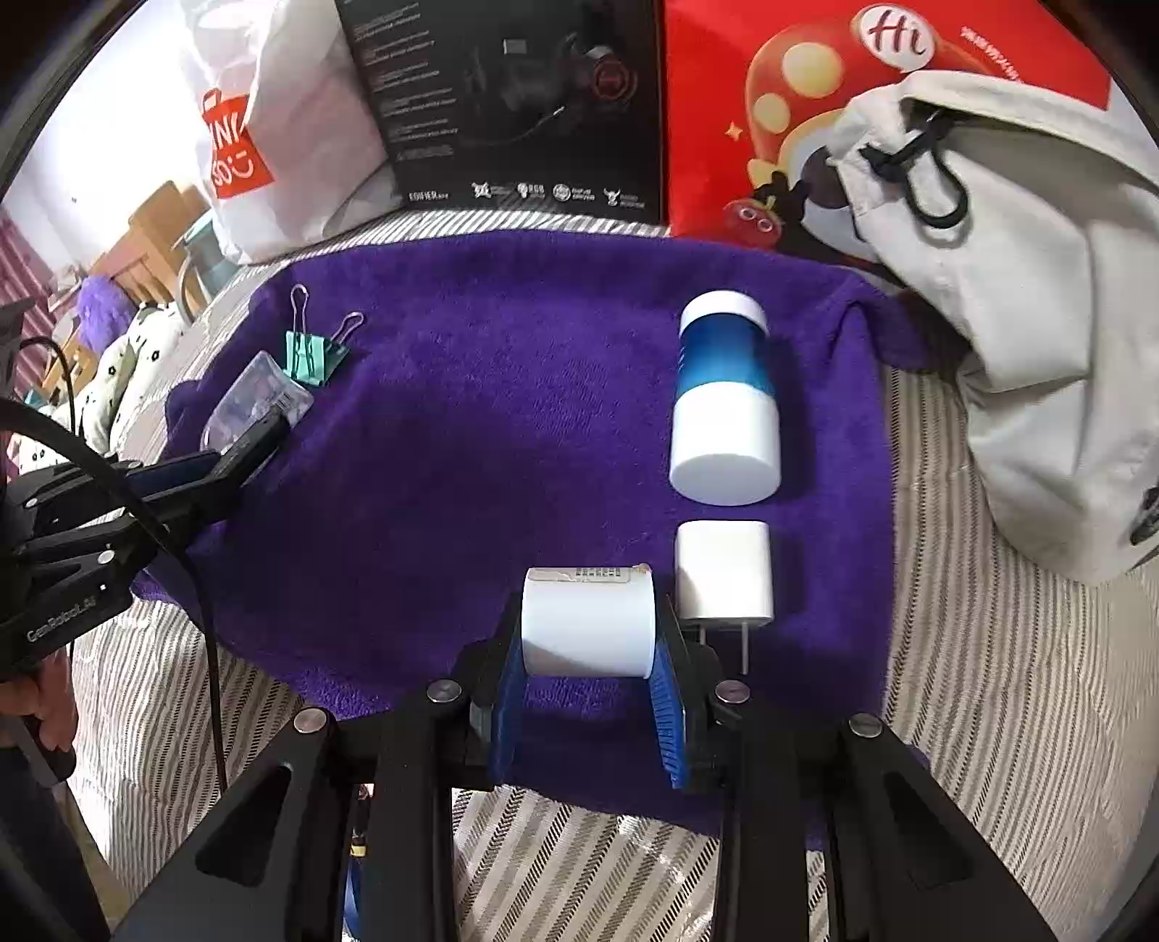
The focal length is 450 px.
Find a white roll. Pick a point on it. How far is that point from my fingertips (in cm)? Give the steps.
Where the fingertips would meet: at (592, 616), depth ≈ 12.9 cm
White roll: at (589, 622), depth ≈ 9.9 cm
Ahead = object depth - fingertip depth = 9.9 - 12.9 = -3.0 cm
Right of the fingertips ≈ -0.1 cm
Down from the fingertips ≈ -0.7 cm
Total distance = √(ahead² + right² + down²) = √((-3.0)² + (-0.1)² + (-0.7)²) = 3.1 cm
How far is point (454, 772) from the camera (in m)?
0.061
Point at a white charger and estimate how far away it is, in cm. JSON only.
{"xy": [722, 557], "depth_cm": 11.8}
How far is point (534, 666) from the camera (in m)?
0.100
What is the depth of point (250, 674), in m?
0.142
